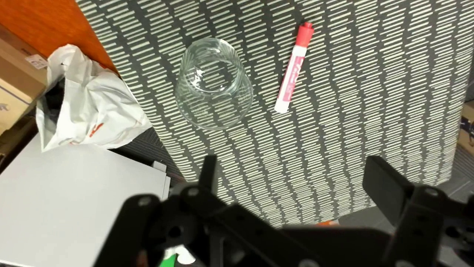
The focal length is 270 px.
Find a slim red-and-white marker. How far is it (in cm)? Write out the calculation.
Pixel: (294, 68)
Endpoints: (279, 112), (308, 22)
Apparent size = √((308 − 279)² + (112 − 22)²) = 95 px
Real size ≈ 12.0 cm
Distance from the camera = focal length × real size ÷ apparent size = 270 × 12.0 ÷ 95 = 34.1 cm
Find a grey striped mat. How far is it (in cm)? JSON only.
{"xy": [314, 133], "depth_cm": 43.2}
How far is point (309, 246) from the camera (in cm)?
8.6
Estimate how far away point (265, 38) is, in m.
0.341
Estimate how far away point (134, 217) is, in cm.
9.8
